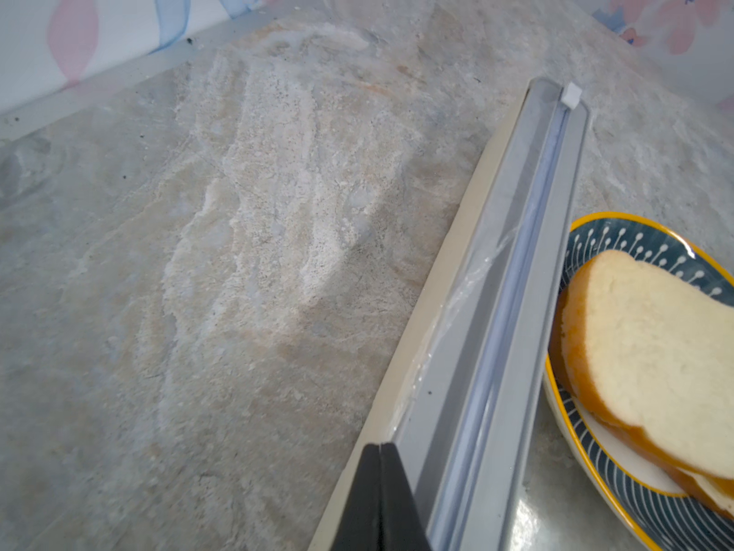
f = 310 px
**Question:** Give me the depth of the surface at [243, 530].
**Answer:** From the viewpoint of this photo, the surface at [243, 530] is 5.1 in away.

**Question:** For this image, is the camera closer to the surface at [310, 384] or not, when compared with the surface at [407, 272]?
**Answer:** Yes.

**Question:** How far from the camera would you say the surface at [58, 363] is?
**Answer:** The camera is separated from the surface at [58, 363] by 5.5 in.

